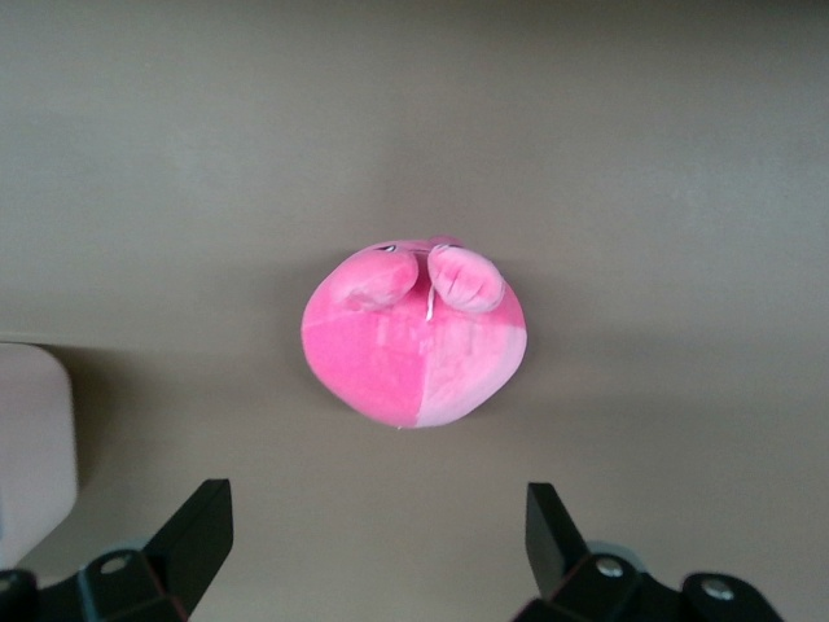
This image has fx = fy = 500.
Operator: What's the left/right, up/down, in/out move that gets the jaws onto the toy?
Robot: 1.1cm to the right, 1.7cm up and 20.0cm forward to reach the toy.
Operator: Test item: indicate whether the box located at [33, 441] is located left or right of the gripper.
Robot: The answer is left.
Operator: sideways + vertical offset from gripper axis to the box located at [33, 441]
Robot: The in-plane displacement from the gripper axis to the box located at [33, 441] amounts to 32.3cm to the left and 8.3cm down.
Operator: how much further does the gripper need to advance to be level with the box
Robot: Around 26.5cm to go.
